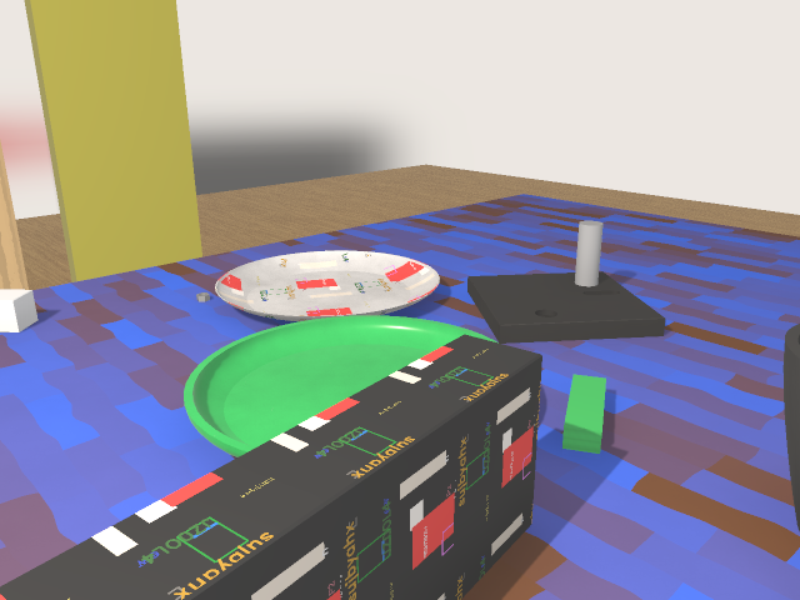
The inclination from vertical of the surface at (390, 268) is 65 degrees.
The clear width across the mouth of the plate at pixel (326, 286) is 7.3 inches.
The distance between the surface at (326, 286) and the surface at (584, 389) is 11.1 inches.
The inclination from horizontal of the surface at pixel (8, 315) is 90 degrees.
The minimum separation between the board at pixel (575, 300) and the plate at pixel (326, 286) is 1.0 inches.
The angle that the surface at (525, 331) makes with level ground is 90 degrees.
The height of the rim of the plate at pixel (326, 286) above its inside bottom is 0.5 inches.
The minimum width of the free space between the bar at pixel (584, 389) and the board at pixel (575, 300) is 3.3 inches.
